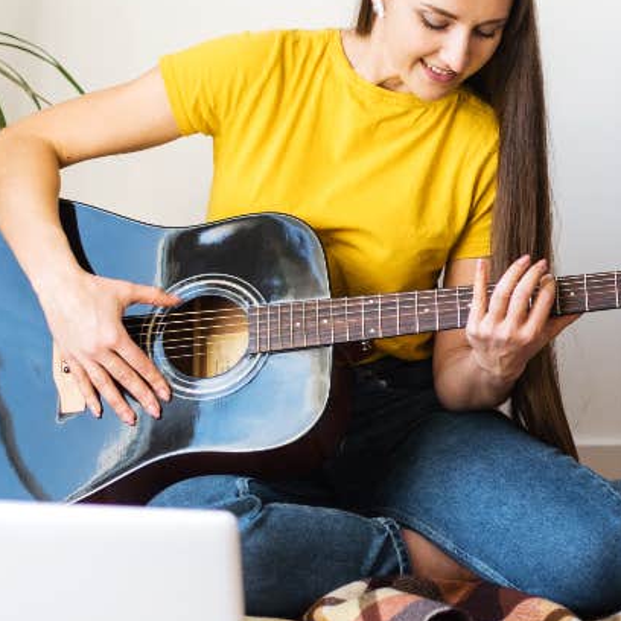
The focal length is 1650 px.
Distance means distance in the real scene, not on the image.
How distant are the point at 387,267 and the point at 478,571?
1.18 feet

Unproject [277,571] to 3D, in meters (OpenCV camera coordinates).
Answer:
(-0.03, 0.28, 1.77)

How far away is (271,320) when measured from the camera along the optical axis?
1.77 meters

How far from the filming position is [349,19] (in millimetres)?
2459

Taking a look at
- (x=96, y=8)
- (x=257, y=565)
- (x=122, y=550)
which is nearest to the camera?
(x=122, y=550)

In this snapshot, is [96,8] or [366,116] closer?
[366,116]

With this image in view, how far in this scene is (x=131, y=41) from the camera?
2471 mm

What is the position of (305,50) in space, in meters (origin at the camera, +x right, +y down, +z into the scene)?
(-0.01, -0.31, 1.97)

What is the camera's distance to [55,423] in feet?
5.95

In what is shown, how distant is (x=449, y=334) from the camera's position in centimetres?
193

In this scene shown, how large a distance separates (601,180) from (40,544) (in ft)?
4.76

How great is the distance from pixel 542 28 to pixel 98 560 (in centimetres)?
144

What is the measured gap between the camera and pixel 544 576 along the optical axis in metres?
1.79

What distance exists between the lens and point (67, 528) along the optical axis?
123 cm

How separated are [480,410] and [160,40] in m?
0.85

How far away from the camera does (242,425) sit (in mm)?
1760

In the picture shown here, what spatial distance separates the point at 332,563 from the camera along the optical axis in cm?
181

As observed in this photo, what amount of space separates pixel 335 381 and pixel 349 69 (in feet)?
1.34

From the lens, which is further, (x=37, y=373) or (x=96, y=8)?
(x=96, y=8)

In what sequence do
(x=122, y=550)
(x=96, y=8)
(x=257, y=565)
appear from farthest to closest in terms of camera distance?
(x=96, y=8) → (x=257, y=565) → (x=122, y=550)

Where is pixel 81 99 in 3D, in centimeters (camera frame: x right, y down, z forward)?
(-28, -25, 199)

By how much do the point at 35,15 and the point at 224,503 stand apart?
1012 millimetres

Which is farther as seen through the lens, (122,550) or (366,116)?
(366,116)
